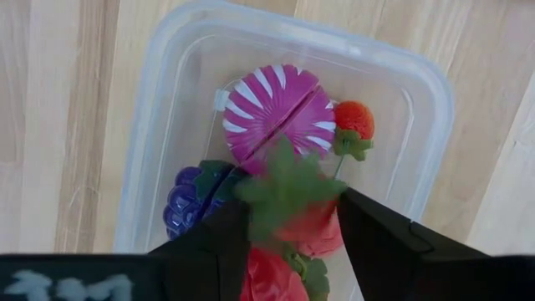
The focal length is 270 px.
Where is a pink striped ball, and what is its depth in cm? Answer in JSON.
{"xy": [276, 109], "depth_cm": 11.8}
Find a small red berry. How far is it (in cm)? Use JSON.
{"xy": [355, 121], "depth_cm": 13.7}
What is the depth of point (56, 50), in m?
0.150
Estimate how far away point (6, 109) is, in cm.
15.6
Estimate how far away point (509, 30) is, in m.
0.149
